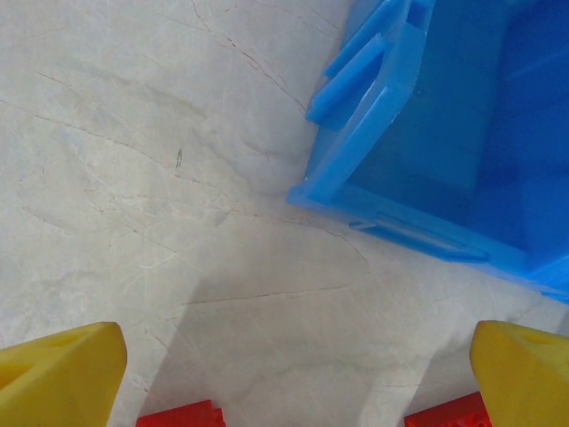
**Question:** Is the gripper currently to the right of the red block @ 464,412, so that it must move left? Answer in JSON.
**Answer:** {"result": false}

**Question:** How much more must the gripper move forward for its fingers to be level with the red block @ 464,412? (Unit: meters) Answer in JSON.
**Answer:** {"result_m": 0.083}

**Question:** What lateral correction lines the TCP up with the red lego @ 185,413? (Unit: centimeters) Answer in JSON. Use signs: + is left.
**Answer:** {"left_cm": 5.7}

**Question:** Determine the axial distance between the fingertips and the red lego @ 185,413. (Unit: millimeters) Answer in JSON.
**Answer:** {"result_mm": 55}

